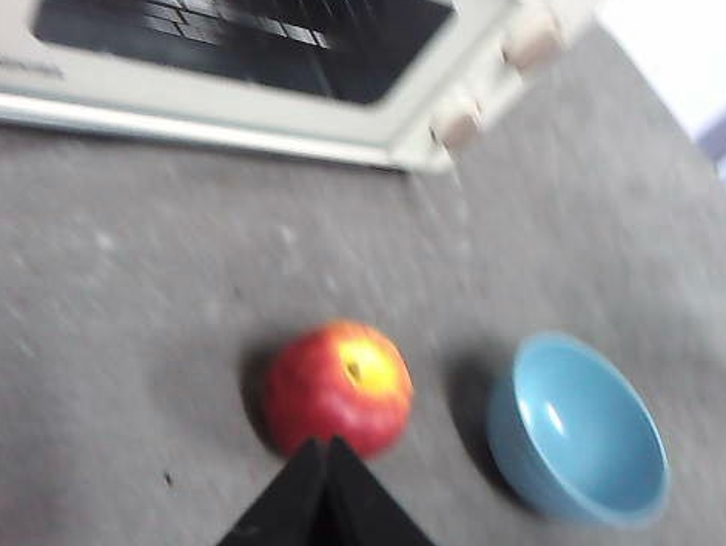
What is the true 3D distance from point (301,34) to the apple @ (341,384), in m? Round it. 0.20 metres.
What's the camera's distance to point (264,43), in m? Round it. 0.39 metres.
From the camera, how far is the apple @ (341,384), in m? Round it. 0.33 metres.
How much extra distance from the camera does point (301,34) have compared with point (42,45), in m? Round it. 0.06 metres.
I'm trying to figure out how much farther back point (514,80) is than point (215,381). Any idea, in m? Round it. 0.12 metres.
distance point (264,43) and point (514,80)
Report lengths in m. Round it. 0.19 metres.
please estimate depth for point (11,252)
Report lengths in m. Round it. 0.34 metres.
